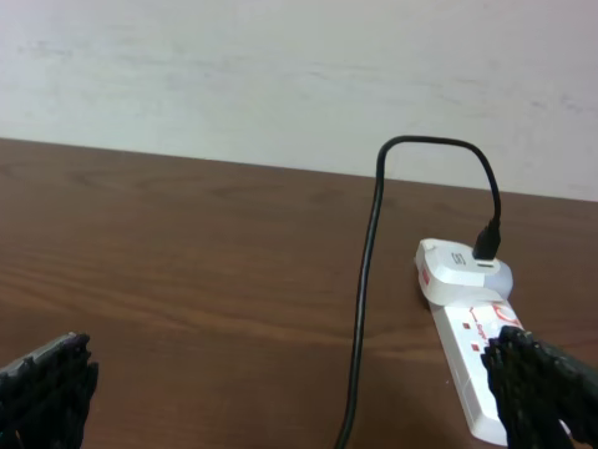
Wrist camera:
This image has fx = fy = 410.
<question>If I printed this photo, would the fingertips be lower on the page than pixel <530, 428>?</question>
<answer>No.</answer>
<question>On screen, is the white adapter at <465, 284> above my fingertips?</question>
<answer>Yes.</answer>
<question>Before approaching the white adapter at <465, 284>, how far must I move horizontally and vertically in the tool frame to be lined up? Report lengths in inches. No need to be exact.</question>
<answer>Right: 6 in, down: 4 in.</answer>
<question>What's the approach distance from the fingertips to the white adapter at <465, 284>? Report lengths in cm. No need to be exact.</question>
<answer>About 20 cm.</answer>
